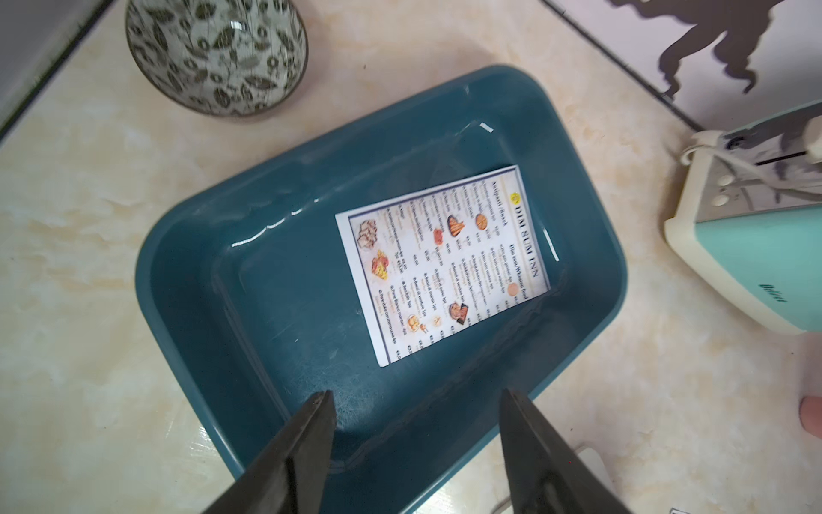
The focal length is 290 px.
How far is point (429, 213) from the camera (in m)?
0.288
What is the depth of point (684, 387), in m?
0.372
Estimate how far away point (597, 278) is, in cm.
30.1
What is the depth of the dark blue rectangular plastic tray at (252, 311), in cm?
23.2
